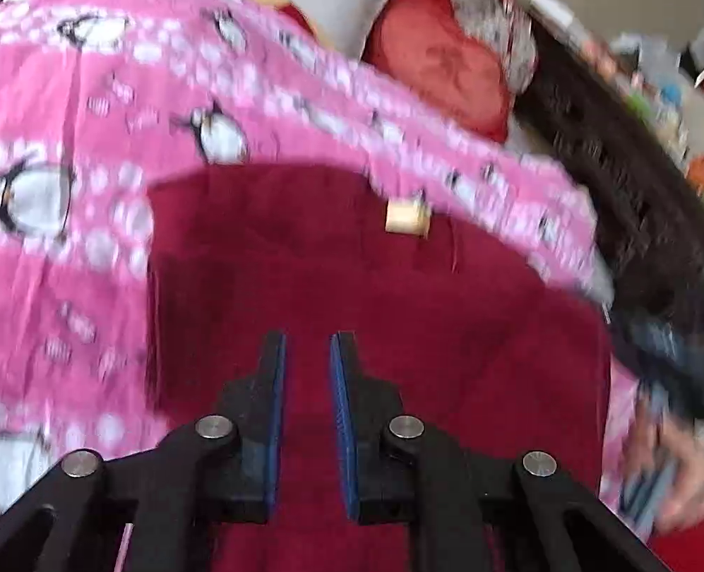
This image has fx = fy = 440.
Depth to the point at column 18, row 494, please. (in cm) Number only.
12.9
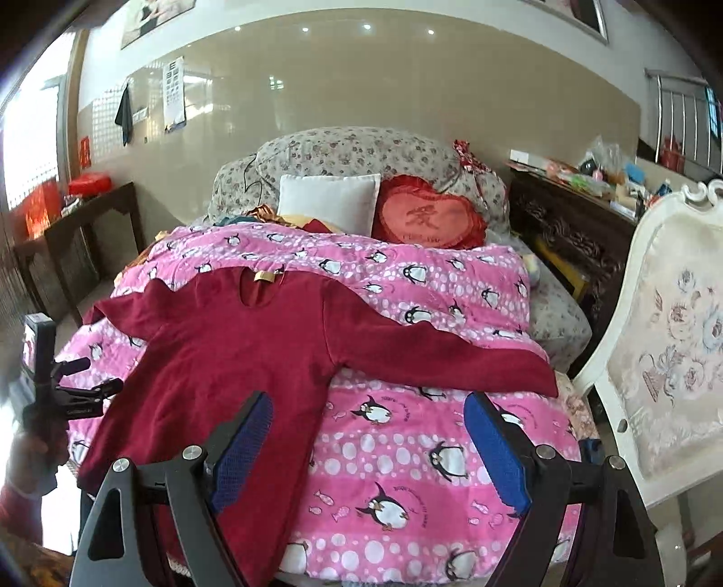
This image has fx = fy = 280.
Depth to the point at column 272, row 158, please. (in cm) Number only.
103.4
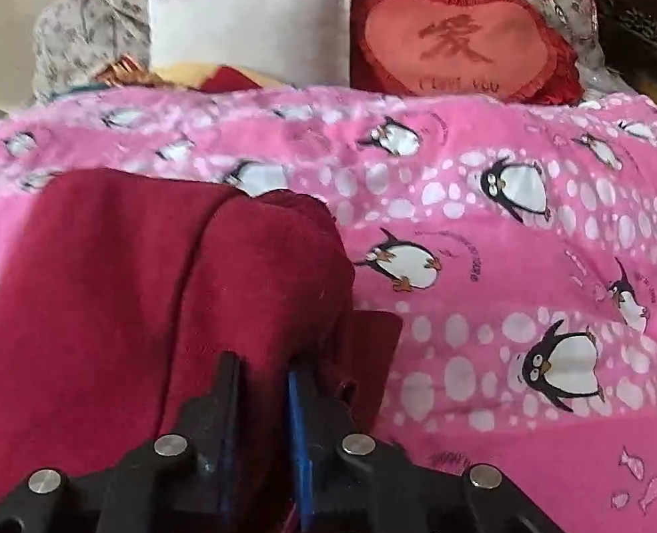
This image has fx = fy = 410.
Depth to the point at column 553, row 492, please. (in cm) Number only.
15.3
